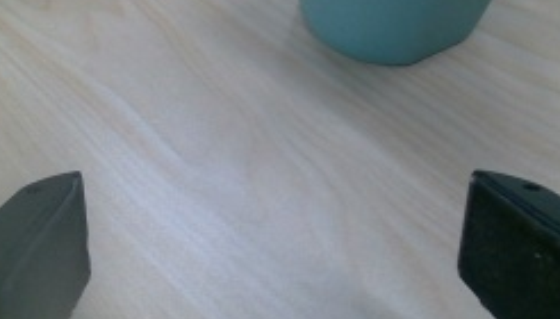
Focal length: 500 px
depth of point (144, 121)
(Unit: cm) 18 centimeters
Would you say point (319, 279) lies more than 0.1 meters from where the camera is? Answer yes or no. Yes
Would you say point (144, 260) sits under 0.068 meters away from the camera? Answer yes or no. No
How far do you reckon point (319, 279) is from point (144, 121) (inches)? 3 inches
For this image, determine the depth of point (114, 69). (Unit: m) 0.19 meters
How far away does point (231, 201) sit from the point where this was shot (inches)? 6 inches
